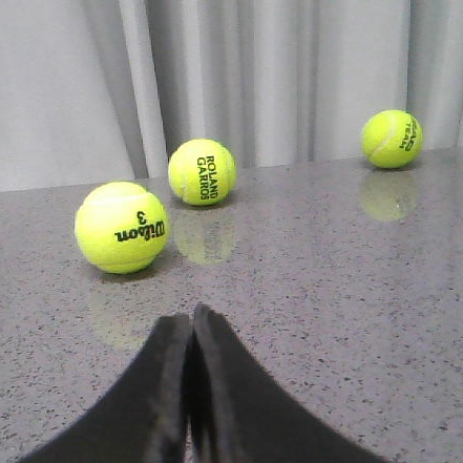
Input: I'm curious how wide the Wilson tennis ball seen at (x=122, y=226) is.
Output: 2.6 in
